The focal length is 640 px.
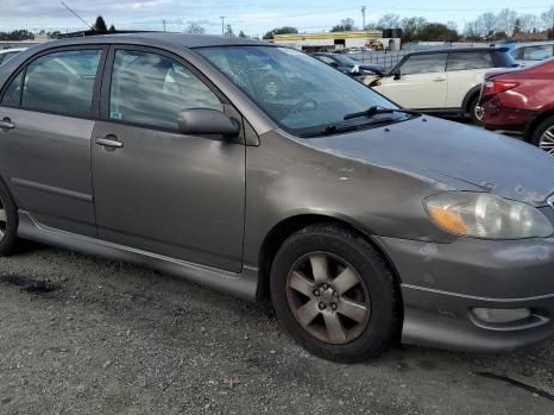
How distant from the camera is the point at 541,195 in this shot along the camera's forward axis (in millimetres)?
3019

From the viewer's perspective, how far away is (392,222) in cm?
290

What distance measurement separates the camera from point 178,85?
143 inches

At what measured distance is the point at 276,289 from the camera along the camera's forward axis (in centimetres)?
331

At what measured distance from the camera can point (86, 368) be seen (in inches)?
125

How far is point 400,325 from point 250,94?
4.74 feet

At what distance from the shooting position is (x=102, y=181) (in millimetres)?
3833

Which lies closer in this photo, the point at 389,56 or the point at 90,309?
the point at 90,309

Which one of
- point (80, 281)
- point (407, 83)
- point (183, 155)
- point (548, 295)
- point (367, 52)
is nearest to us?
point (548, 295)

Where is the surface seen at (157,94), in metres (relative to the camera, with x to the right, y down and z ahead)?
(-0.70, -0.67, 3.71)

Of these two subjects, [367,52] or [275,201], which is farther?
[367,52]

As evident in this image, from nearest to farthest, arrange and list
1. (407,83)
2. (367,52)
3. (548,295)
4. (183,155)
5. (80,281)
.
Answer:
1. (548,295)
2. (183,155)
3. (80,281)
4. (407,83)
5. (367,52)

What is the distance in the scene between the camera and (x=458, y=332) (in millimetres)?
2900

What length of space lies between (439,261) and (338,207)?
52 cm

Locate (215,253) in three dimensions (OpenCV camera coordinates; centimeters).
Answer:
(-34, 25, 349)

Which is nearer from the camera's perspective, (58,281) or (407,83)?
(58,281)

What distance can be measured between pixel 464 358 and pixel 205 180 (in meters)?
1.64

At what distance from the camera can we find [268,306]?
3.85 metres

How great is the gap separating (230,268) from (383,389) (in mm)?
1029

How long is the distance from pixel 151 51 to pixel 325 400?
2.23m

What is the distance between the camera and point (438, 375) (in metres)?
3.14

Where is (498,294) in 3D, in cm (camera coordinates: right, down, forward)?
(96, 38, 279)

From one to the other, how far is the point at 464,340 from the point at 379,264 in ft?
1.64
